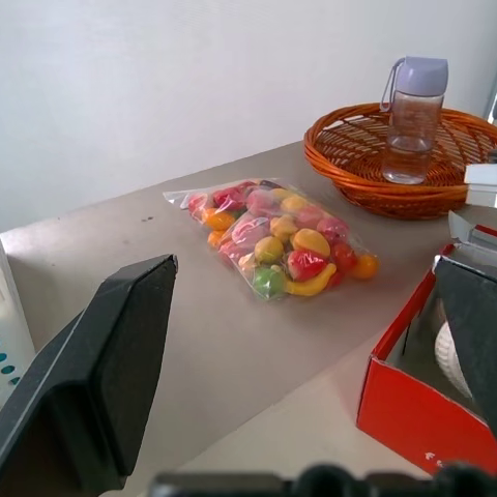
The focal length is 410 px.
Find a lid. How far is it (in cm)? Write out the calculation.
Location: (421, 77)
Opposite edges: (396, 74), (447, 78)
Span in the image = sqrt((447 - 396)^2 + (78 - 74)^2) = 51 px
Physical span: about 5.3 cm
Distance = focal length * physical span / span in the image = 410 * 5.3 / 51 = 42.6 cm
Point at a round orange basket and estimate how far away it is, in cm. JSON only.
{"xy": [346, 142], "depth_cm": 56.5}
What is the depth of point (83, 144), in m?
0.53
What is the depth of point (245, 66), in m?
0.62
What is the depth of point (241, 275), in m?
0.39
